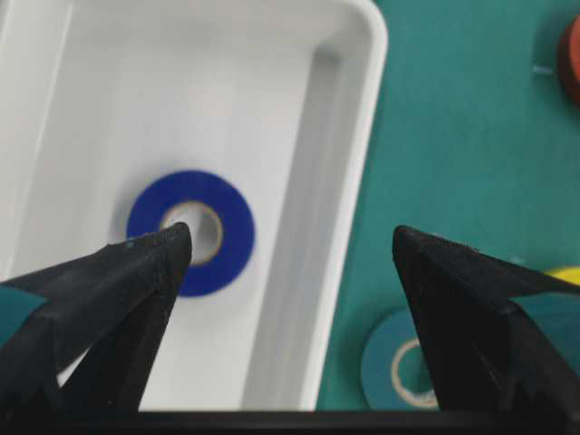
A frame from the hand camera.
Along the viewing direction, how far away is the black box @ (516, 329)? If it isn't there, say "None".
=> None
Point to the glossy white case, then give the depth in centimeters. If it isn't there, say "None".
=> (353, 182), 31.5cm
which one is more distant the spot at (480, 50) or the spot at (53, 405)
=> The spot at (480, 50) sits farther back.
